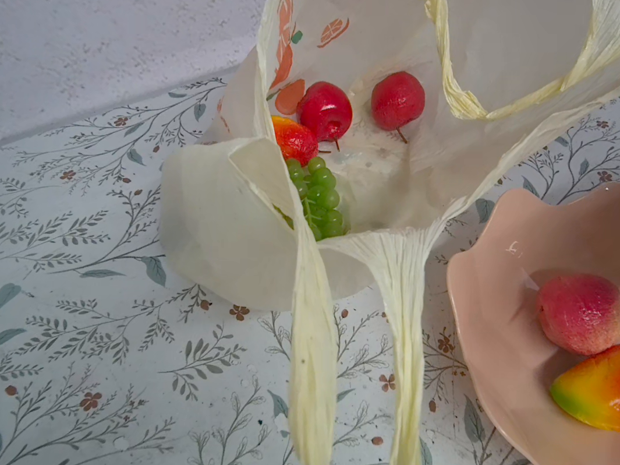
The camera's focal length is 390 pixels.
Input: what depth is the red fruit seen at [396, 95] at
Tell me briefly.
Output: The z-distance from the camera to the red fruit seen at [396, 95] is 416 millimetres.
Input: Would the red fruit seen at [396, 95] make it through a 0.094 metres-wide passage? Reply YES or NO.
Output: YES
